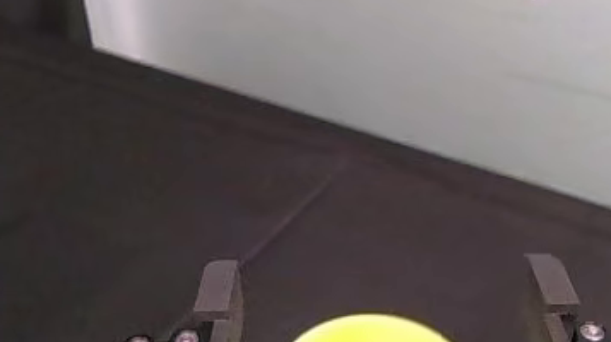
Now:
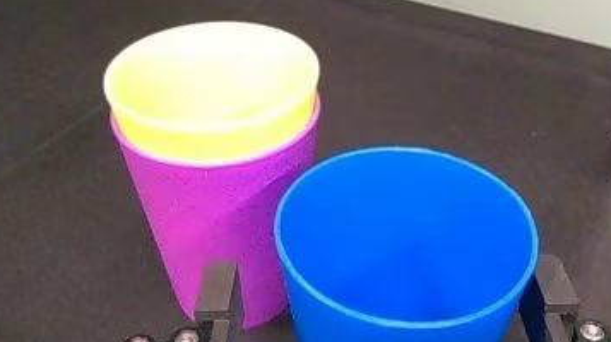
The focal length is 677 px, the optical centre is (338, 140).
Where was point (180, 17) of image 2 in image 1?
[260, 190]
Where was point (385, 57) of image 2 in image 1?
[471, 245]
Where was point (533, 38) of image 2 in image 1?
out of view
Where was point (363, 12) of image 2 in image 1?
[441, 185]
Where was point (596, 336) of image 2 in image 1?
on the gripper
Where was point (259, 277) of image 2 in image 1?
out of view
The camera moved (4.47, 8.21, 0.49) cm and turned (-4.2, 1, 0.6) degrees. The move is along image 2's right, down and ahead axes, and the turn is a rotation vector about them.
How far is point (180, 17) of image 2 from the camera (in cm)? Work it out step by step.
Same point in image 1: (260, 190)
Lens distortion: small
Corrected for the turn = (260, 190) rotated by (4.2, -1, -0.6) degrees = (248, 141)
Shift in y = 141 - 17 = 124 px
Pixels from centre = 141 - 140 = 1 px
Depth = (focal length * move down - pixels from centre * move ahead) / shift = (677 * 8.21 - 1 * 0.49) / 124 = (5558.17 - 0.49) / 124 = 5557.68 / 124 = 44.8 cm
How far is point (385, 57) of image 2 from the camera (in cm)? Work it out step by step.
Same point in image 1: (471, 245)
Lens distortion: small
Corrected for the turn = (471, 245) rotated by (4.2, -1, -0.6) degrees = (459, 193)
Shift in y = 193 - 57 = 136 px
Pixels from centre = 193 - 140 = 53 px
Depth = (focal length * move down - pixels from centre * move ahead) / shift = (677 * 8.21 - 53 * 0.49) / 136 = (5558.17 - 25.97) / 136 = 5532.2 / 136 = 40.7 cm
